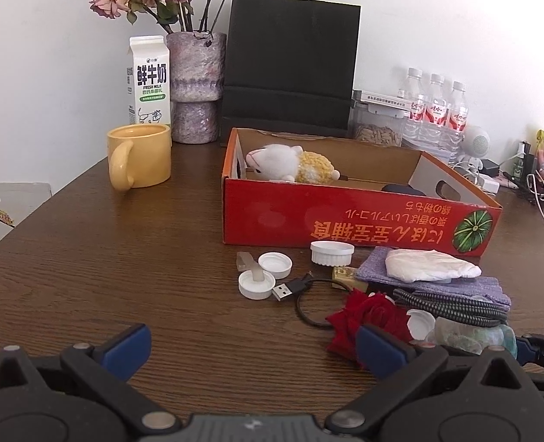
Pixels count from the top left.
How much further from the camera does point (x=117, y=2) appear to be than point (x=53, y=364) in centimeters? Number only. -> 34.8
How much further from the camera does point (x=57, y=112) appear to be than point (x=287, y=313) in centimeters? Number only. -> 46.9
How much further from the camera does point (x=204, y=120) appear to be than point (x=290, y=281) in centimeters? Number only. -> 37.9
Distance, point (x=57, y=112) to point (x=117, y=2) in centimeters? Number only. -> 44.4
what is distance of point (x=267, y=211) to the camera
Report lengths in centimeters. Number only. -> 30.3
